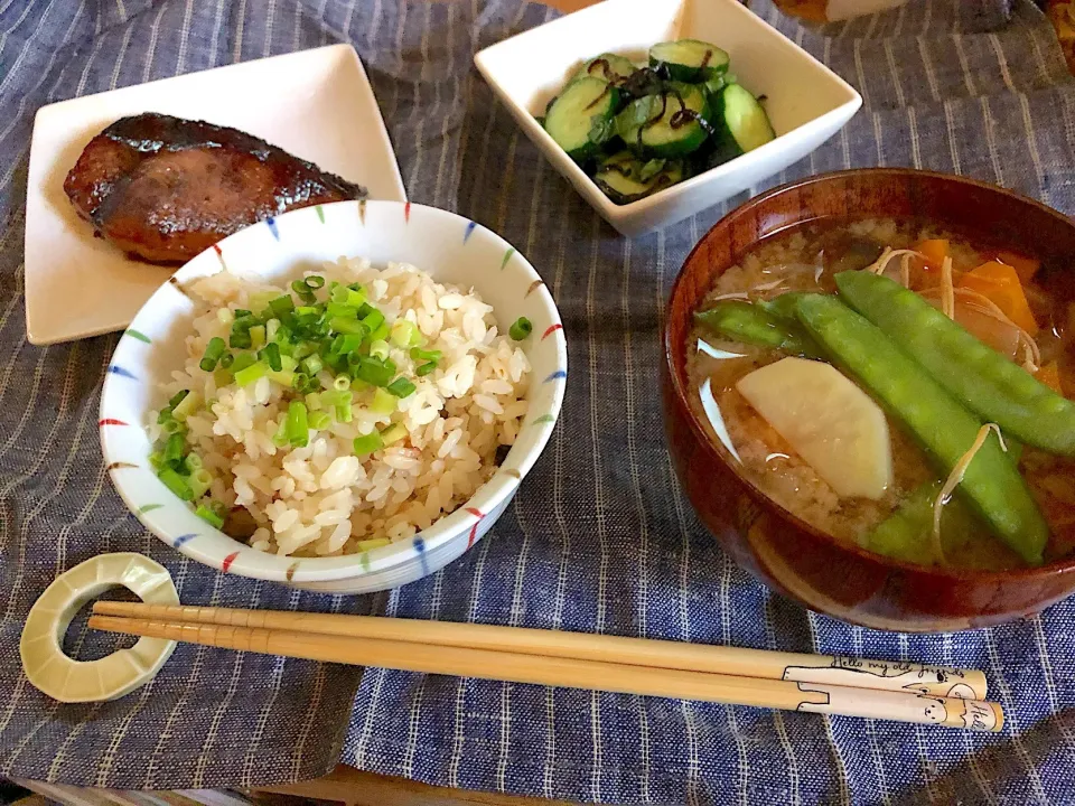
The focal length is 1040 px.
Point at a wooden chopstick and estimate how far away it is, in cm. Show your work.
Pixel: (573, 675)
Edges: (90, 621), (997, 715)
Apparent size = sqrt((997 - 90)**2 + (715 - 621)**2) = 912 px
Physical size ~ 21.0 cm
Distance = focal length * physical size / apparent size = 1040 * 21.0 / 912 = 23.9 cm
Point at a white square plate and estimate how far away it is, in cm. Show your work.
Pixel: (217, 95)
Edges: (26, 260), (365, 75)
Apparent size = sqrt((365 - 26)**2 + (260 - 75)**2) = 386 px
Physical size ~ 14.0 cm
Distance = focal length * physical size / apparent size = 1040 * 14.0 / 386 = 37.7 cm
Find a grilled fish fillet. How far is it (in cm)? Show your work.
Pixel: (189, 185)
Edges: (64, 187), (360, 185)
Apparent size = sqrt((360 - 64)**2 + (187 - 185)**2) = 296 px
Physical size ~ 9.8 cm
Distance = focal length * physical size / apparent size = 1040 * 9.8 / 296 = 34.4 cm
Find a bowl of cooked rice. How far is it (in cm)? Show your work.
Pixel: (336, 396)
Edges: (108, 467), (558, 326)
Apparent size = sqrt((558 - 108)**2 + (467 - 326)**2) = 472 px
Physical size ~ 11.6 cm
Distance = focal length * physical size / apparent size = 1040 * 11.6 / 472 = 25.6 cm
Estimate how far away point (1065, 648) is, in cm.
24.8
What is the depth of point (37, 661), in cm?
25.8
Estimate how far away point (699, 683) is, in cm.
23.8
